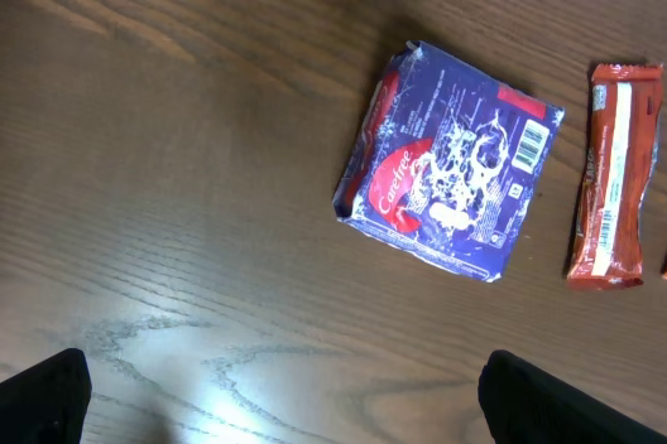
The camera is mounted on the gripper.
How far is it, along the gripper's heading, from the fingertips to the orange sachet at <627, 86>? 26.5 centimeters
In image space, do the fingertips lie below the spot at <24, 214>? Yes
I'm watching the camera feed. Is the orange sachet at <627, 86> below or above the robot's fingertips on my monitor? Above
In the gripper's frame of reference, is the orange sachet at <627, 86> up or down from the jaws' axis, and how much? 3.2 centimeters up
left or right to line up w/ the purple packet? Right
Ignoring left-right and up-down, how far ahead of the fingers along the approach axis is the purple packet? 17.5 centimeters
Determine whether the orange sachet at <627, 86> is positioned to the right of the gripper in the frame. Yes
